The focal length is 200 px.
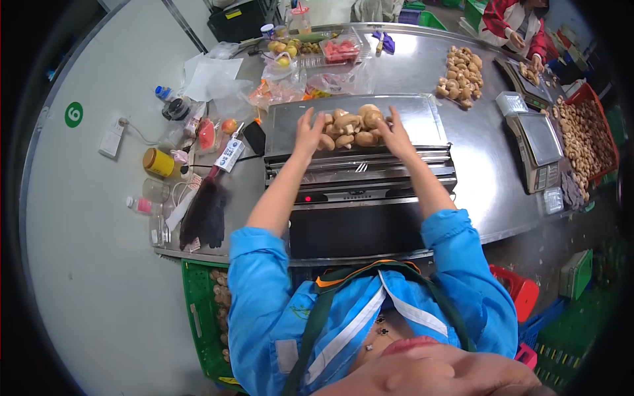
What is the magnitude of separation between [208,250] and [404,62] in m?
1.157

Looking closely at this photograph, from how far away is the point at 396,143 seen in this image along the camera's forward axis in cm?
38.4

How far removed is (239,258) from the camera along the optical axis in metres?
0.321

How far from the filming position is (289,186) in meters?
0.386

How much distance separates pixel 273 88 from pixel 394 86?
1.559 feet

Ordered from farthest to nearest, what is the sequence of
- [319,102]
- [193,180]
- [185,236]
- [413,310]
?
[193,180]
[185,236]
[319,102]
[413,310]

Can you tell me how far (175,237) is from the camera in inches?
27.06

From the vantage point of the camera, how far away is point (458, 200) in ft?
1.785

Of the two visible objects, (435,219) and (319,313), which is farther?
(435,219)

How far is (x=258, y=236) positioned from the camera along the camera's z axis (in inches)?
13.26

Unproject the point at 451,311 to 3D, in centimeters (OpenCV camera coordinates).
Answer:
(16.0, 15.1, 18.4)

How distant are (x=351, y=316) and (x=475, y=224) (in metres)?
0.544

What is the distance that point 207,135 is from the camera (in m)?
0.697

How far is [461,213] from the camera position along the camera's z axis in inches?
12.69

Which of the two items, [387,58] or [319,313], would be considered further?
[387,58]

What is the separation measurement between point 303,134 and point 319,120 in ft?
0.149

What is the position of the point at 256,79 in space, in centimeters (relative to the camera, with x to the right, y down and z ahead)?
(-32.3, -53.6, 82.8)

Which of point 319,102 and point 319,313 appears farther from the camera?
point 319,102

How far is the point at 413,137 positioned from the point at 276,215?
0.370m

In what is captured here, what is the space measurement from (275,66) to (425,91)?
650 mm

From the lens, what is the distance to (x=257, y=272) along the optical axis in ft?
0.930

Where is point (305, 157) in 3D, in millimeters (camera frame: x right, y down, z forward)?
(-36, -70, 406)

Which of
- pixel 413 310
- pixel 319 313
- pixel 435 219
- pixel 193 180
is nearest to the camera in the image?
pixel 413 310
